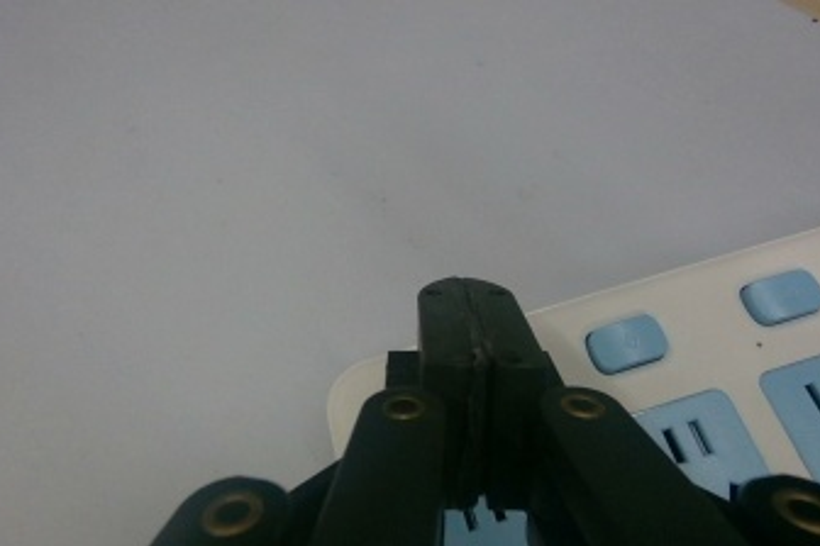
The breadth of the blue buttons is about 0.011 metres.
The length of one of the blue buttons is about 0.018 metres.
